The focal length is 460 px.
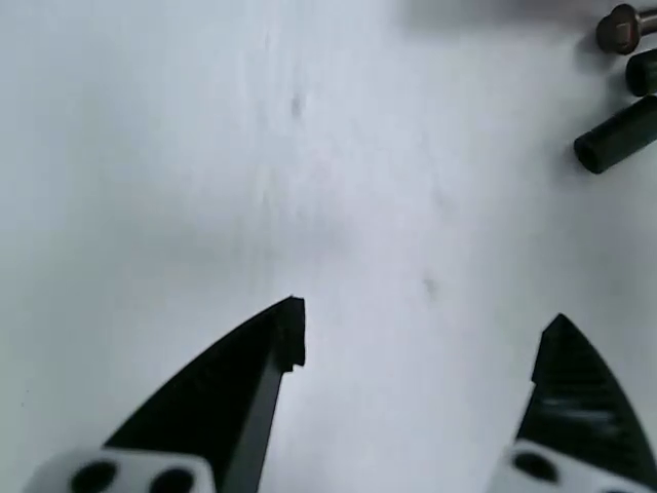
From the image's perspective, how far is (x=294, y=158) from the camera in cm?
22.7

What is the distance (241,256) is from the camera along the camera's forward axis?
0.226m

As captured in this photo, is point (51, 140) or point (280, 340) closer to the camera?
point (280, 340)

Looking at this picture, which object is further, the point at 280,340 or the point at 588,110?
the point at 588,110

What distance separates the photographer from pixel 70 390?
0.763ft

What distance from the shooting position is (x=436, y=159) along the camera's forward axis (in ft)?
0.713

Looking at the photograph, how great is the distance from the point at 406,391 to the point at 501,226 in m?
0.086

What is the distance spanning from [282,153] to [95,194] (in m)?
0.101

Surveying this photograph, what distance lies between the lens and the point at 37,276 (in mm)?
241

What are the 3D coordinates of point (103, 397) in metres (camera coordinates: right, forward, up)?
(-0.111, 0.229, -0.075)

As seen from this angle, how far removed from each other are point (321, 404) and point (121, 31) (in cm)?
21.9

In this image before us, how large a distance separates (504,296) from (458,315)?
0.072 feet

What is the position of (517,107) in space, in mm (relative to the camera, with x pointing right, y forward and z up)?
(87, 215, 63)

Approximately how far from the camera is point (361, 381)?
0.694 ft

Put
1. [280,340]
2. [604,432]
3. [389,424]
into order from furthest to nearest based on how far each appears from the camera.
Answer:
[389,424], [280,340], [604,432]

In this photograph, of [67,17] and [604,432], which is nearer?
[604,432]

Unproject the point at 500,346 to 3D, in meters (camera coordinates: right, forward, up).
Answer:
(0.076, 0.205, -0.045)

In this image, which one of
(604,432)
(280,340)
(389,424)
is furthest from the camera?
(389,424)

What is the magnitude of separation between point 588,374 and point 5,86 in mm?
305

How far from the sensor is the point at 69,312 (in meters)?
0.237

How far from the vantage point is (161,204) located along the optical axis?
23.5 centimetres

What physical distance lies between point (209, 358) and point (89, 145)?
0.612 feet

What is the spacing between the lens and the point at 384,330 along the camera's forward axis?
0.212m
